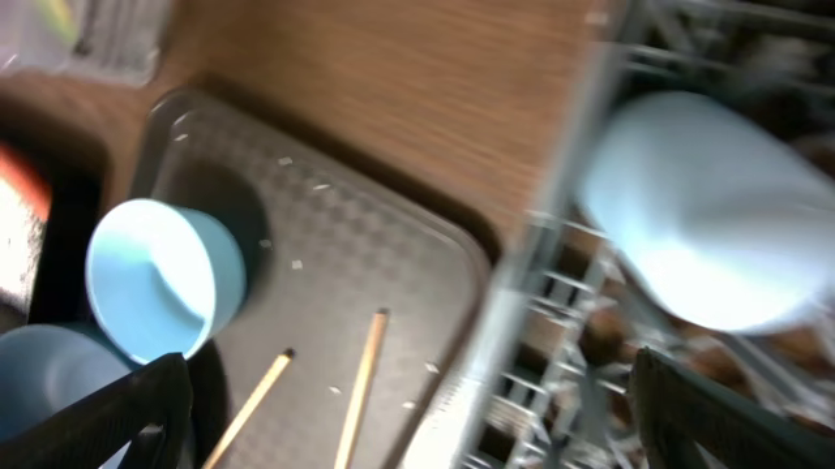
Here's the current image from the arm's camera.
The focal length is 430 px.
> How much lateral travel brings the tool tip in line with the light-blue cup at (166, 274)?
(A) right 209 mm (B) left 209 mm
(B)
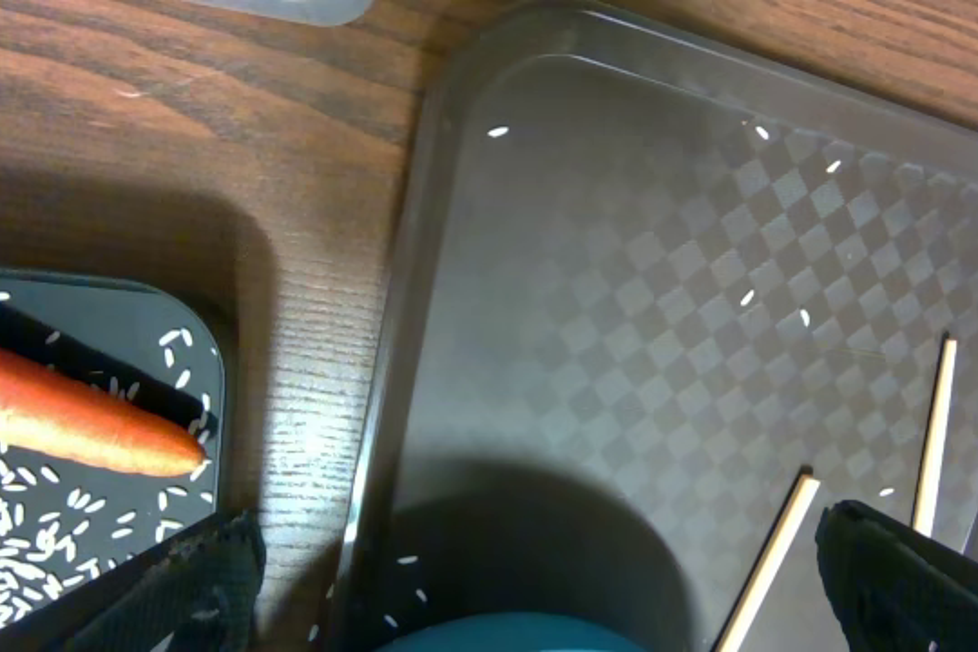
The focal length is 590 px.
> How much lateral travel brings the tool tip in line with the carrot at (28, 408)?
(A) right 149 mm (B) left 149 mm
(B)
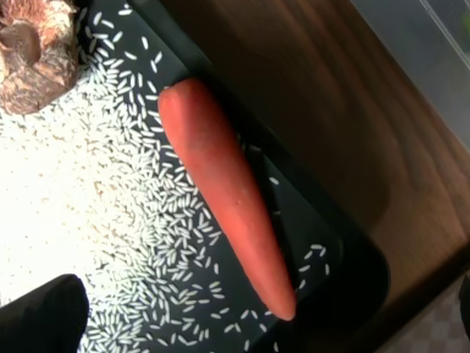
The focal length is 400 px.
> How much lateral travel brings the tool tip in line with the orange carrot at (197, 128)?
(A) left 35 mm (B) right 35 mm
(A)
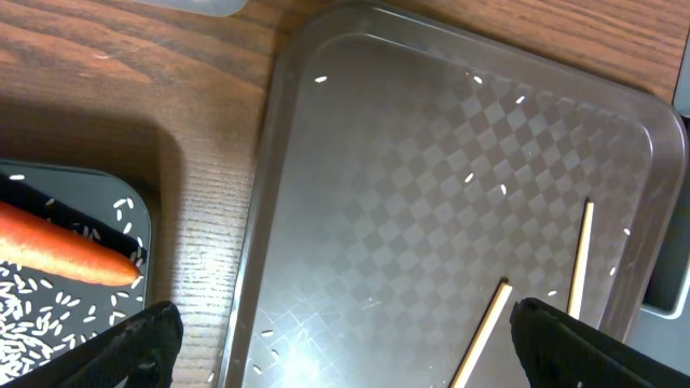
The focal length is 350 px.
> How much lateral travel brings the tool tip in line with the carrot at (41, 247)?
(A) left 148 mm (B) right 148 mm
(A)
